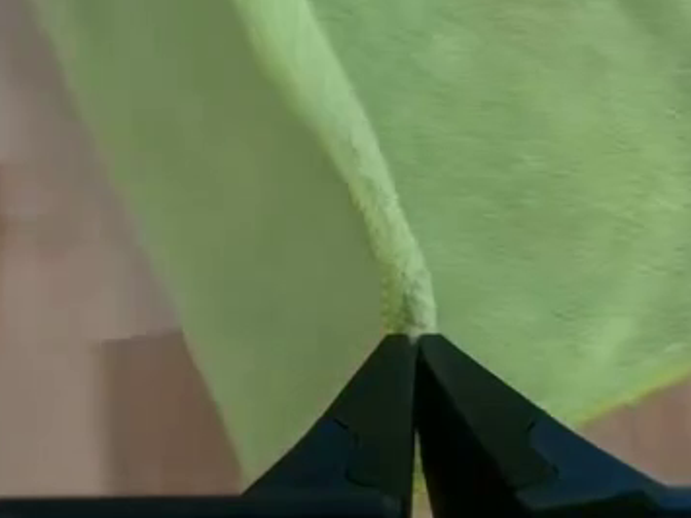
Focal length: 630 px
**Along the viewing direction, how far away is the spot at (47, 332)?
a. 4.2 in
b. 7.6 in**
b.

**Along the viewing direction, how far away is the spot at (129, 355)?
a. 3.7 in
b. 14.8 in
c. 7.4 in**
c.

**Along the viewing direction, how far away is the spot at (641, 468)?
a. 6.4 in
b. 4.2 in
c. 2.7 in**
a.

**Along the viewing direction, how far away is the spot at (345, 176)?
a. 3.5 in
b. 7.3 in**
b.

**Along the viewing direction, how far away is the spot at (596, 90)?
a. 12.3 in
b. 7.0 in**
b.

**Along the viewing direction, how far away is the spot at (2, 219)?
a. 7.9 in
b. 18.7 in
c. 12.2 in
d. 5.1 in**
a.

